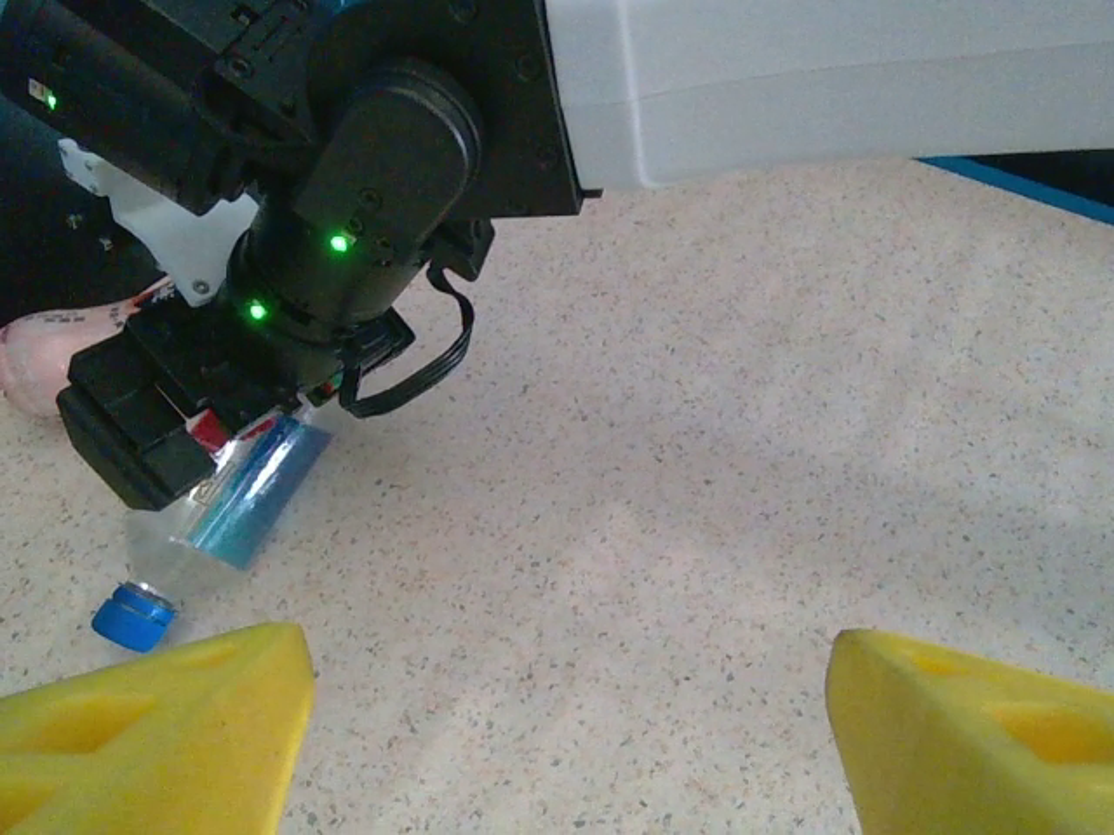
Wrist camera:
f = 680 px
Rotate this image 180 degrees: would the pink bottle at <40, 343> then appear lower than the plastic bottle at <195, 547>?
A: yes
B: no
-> A
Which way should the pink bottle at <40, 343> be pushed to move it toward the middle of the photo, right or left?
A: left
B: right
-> B
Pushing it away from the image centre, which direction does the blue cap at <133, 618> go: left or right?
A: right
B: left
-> B
